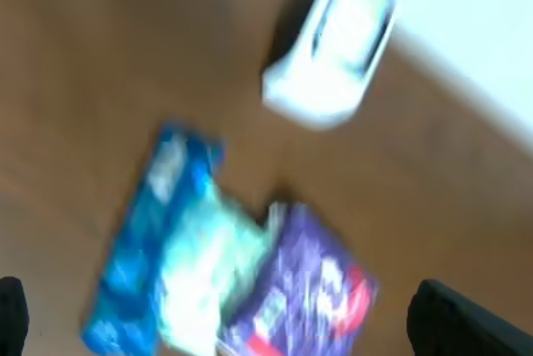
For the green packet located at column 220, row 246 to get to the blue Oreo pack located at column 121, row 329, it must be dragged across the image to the left.
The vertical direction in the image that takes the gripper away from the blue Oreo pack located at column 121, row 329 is up.
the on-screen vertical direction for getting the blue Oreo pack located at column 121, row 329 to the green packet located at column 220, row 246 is up
